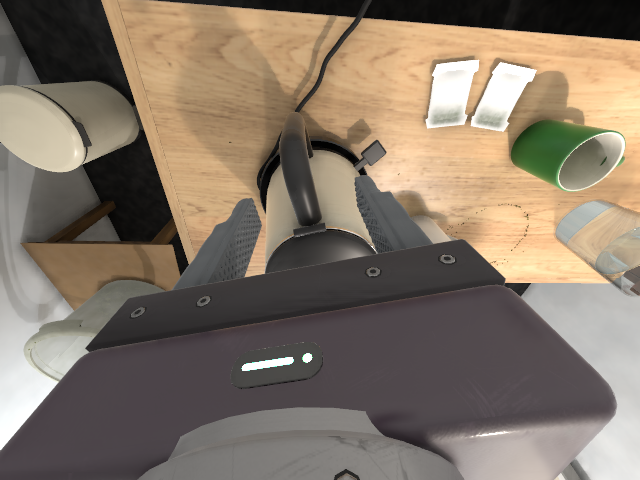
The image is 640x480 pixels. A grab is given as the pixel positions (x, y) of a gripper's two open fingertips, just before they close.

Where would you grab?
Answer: [[544, 185], [598, 122]]

